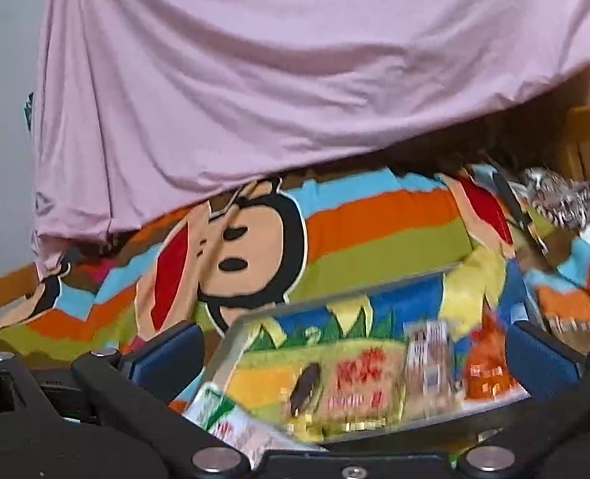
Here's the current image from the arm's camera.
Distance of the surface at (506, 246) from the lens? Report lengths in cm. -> approximately 56.0cm
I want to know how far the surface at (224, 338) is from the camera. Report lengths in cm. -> approximately 57.3cm
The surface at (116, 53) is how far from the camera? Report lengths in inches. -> approximately 40.5in
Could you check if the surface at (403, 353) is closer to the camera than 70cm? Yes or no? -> yes
